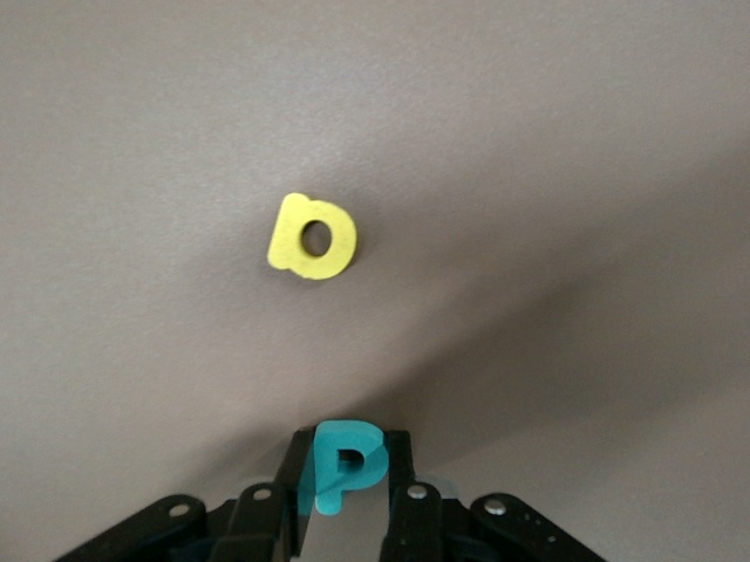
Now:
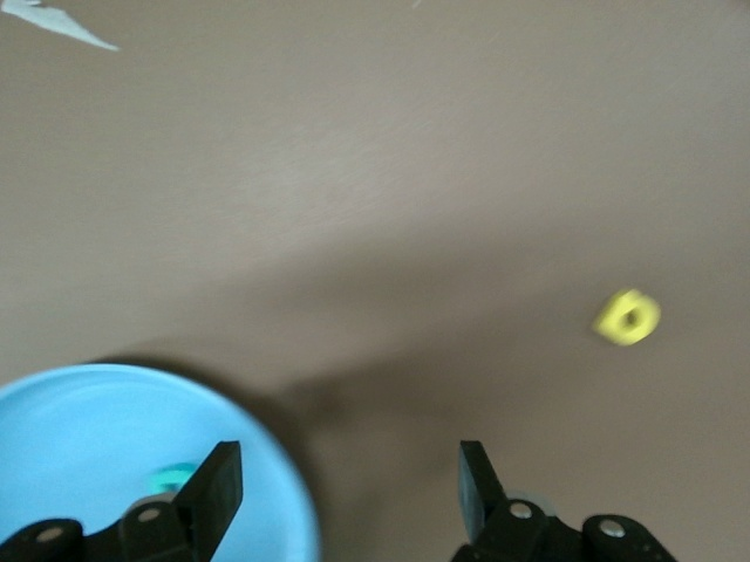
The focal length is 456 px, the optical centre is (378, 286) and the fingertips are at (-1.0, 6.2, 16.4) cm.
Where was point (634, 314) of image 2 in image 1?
[327, 229]
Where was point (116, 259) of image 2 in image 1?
out of view
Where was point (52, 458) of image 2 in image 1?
out of view
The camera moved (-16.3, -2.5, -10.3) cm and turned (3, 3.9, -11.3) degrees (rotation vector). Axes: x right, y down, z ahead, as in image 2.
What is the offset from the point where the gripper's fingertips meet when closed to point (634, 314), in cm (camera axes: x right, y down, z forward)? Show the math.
Same point in image 1: (327, 229)
Lens distortion: small
With the camera's turn undone = (327, 229) rotated by (-3, -3.9, 11.3) degrees = (306, 241)
Disparity in x = 306 − 634 = -328 px
Pixels from centre = 306 − 378 = -72 px
Depth = (focal length × move right − pixels from centre × move ahead) / disparity = (456 × (-16.3) − (-72) × (-10.3)) / (-328) = (-7432.8 − 741.6) / (-328) = -8174.4 / (-328) = 24.9 cm
Right of the camera = (x − centre x) × depth / focal length = (634 − 378) × 24.9 / 456 = 14.0 cm
Down from the camera = (y − centre y) × depth / focal length = (314 − 286) × 24.9 / 456 = 1.5 cm
Offset = (right, down, depth) − fingertips = (14.0, 1.5, 24.9) − (-1.0, 6.2, 16.4) = (15.0, -4.7, 8.5) cm
Is that point where the fingertips would close? no
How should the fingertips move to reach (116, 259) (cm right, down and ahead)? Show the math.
Same point in image 1: out of view, so can't triangulate
Depth by eye ≈ 23.3 cm
Right of the camera = (x − centre x) × depth / focal length = (116 − 378) × 23.3 / 456 = -13.4 cm
Down from the camera = (y − centre y) × depth / focal length = (259 − 286) × 23.3 / 456 = -1.4 cm
Offset = (right, down, depth) − fingertips = (-13.4, -1.4, 23.3) − (-1.0, 6.2, 16.4) = (-12.4, -7.6, 6.9) cm
Is that point where the fingertips would close? no
